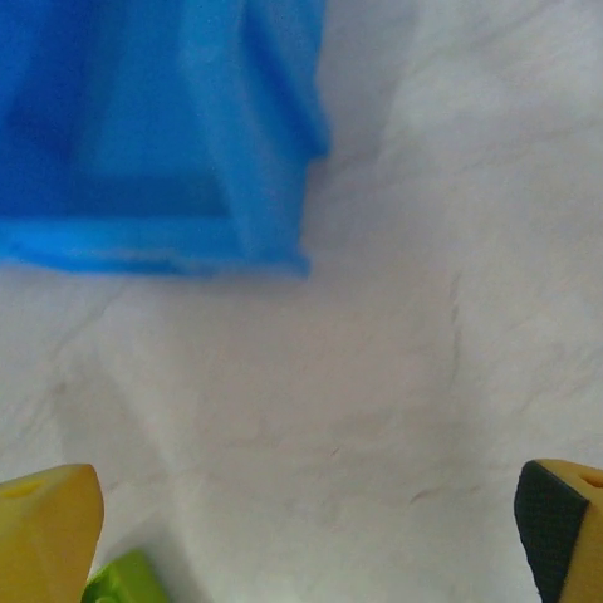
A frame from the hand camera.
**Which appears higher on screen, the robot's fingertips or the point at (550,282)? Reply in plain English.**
In the frame, the point at (550,282) appears higher than the robot's fingertips.

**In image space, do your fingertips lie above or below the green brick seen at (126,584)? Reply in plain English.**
The fingertips appear above the green brick seen at (126,584) in the picture.

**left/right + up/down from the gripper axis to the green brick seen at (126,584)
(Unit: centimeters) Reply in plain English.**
Go 7.2 centimeters to the left and 11.5 centimeters down.

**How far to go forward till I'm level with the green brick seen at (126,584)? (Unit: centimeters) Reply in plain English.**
Around 5.8 centimeters to go.

